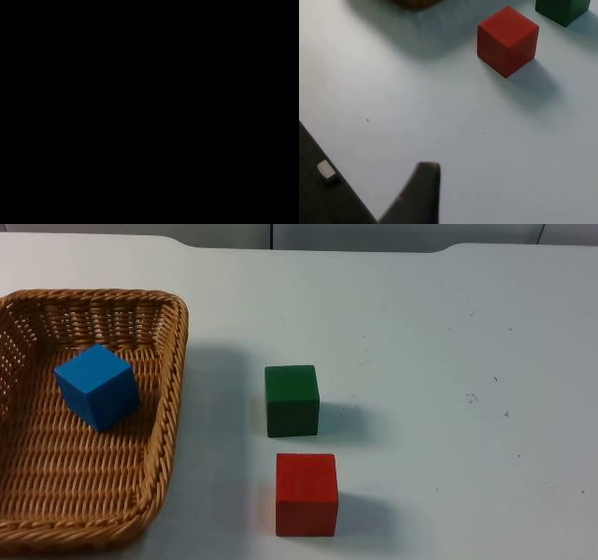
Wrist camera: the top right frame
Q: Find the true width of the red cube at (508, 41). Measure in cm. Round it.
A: 8 cm
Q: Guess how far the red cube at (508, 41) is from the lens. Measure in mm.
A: 479 mm
